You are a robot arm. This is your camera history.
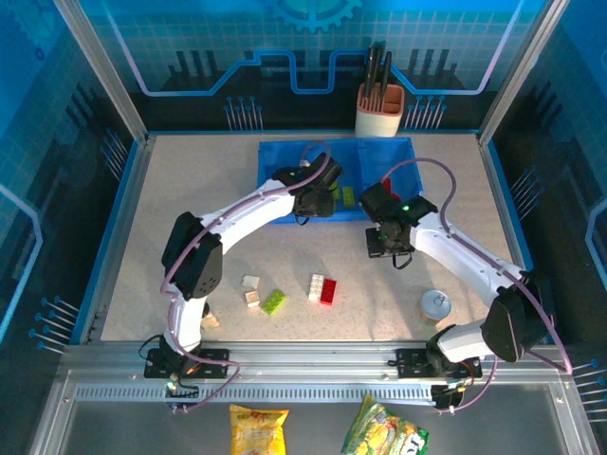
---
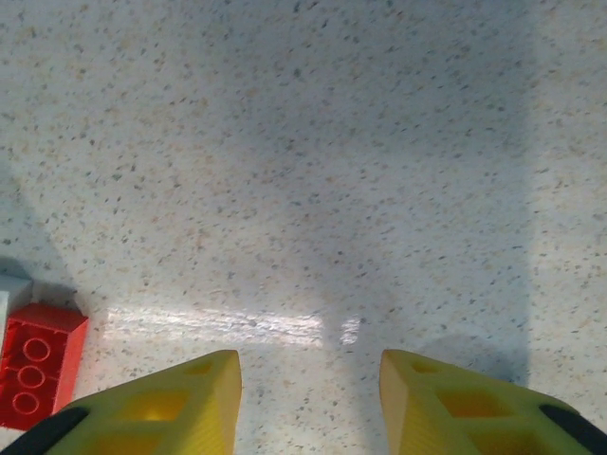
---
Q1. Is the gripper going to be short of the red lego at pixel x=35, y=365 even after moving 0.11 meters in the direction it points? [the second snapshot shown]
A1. nope

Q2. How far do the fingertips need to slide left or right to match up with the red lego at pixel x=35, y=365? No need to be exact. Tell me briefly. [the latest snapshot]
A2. 0.14 meters left, roughly.

